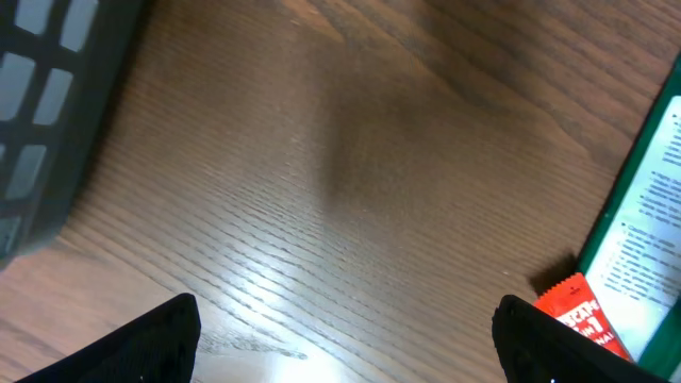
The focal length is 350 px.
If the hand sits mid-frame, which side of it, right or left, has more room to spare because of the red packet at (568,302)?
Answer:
left
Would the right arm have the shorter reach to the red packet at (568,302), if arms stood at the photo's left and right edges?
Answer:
yes
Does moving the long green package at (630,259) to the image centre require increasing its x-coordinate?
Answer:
no
